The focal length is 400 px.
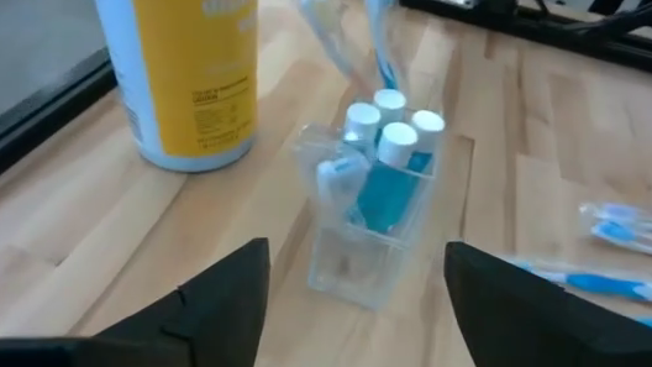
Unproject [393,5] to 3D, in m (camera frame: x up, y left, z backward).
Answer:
(0.108, -0.041, -0.242)

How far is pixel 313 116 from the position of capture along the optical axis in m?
0.42

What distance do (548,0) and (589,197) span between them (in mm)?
445

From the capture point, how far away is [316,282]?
28.6 cm

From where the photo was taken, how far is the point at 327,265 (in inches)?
11.67

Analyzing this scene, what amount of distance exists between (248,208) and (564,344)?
28.1 centimetres

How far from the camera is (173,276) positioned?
0.901ft

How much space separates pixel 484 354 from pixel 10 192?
355 millimetres

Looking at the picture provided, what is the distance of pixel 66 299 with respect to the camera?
0.25 metres

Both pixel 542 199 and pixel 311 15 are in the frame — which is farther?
pixel 542 199

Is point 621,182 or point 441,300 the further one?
point 621,182

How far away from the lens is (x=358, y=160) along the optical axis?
269 mm

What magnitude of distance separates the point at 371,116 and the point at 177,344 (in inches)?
8.90

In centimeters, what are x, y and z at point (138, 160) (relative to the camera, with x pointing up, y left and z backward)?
(2.0, 16.3, -34.4)

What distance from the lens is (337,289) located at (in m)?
0.28

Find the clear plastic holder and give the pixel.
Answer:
(369, 213)

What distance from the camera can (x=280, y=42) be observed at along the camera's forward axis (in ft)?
1.67
